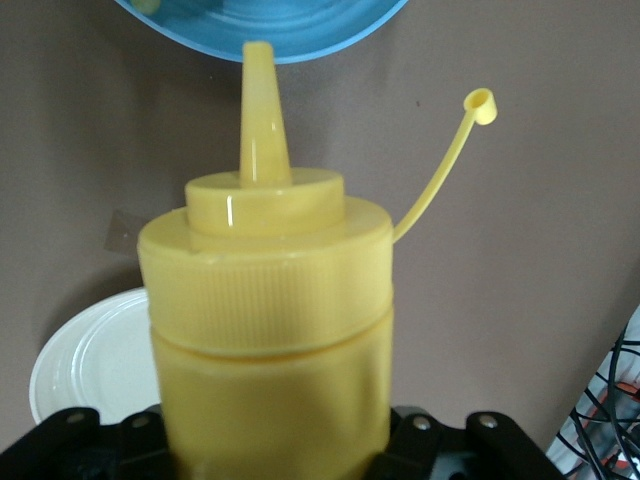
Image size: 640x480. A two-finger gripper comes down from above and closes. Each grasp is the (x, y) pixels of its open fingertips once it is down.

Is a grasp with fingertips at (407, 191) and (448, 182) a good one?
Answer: Yes

